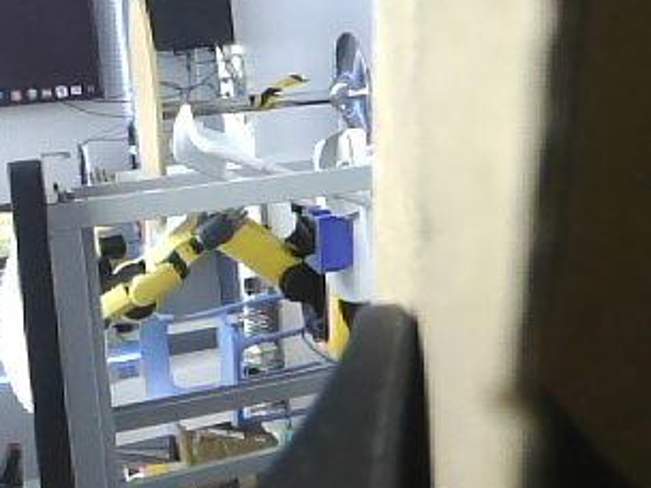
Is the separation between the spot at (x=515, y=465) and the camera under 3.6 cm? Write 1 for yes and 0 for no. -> 0
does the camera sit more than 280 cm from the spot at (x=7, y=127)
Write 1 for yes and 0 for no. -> 1
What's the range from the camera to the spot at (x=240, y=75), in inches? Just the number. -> 192.9
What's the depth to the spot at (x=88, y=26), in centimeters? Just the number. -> 513.0
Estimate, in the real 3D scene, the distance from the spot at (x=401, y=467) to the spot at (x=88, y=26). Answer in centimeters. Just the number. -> 527.8
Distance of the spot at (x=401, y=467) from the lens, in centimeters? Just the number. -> 8.8
